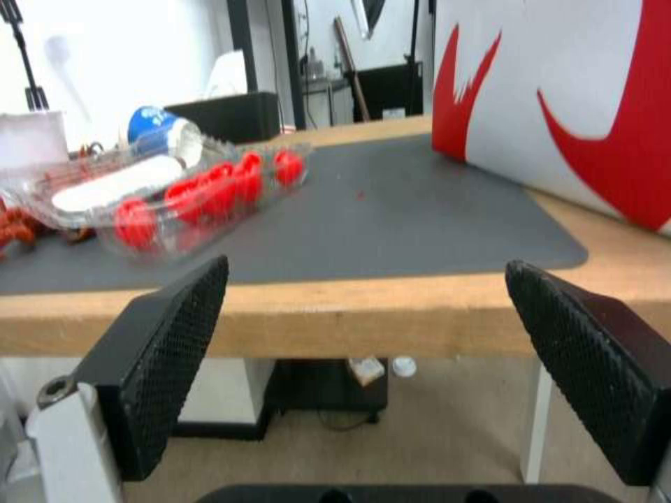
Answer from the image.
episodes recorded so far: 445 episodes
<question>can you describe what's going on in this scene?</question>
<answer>two black gripper pads frame a wooden-edged table with a dark grey mat on it. on the left there's a clear plastic container with red round things and a blue and white can nearby, and on the right there's a big white object with red shapes. below the table you can see the floor and some items in the background.</answer>
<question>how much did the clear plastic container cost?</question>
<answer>i can't tell its price from a photo.</answer>
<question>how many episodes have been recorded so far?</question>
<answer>445 episodes</answer>
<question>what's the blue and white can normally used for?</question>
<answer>holding a drink</answer>
<question>The spot at (391,156) — depth?</question>
<answer>16.4 inches</answer>
<question>Is the gap between the camera and the point at (560,98) smaller than 4 inches? Reply YES or NO.</question>
<answer>NO</answer>
